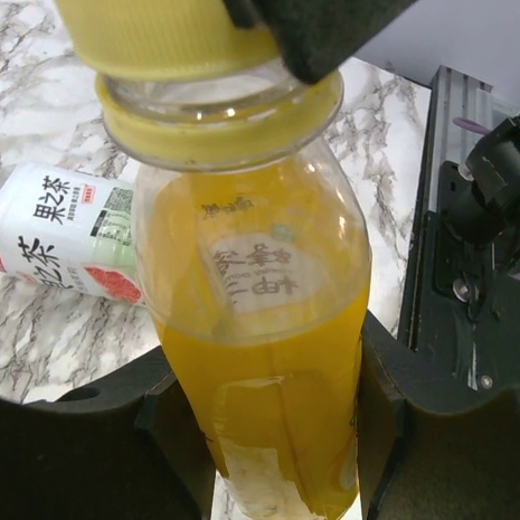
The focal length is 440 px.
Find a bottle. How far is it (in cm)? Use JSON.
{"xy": [53, 224], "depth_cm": 30.8}
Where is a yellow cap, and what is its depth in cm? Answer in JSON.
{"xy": [134, 30], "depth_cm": 4.1}
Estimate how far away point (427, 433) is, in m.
0.056
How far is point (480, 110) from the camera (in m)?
0.661
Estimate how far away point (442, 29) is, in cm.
64.0
